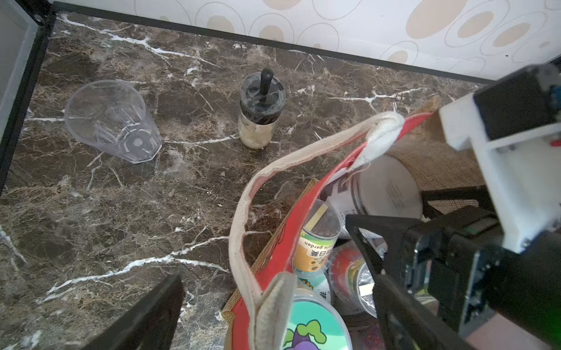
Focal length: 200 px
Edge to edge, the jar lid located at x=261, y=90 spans 7 centimetres.
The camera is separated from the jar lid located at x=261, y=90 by 25 centimetres.
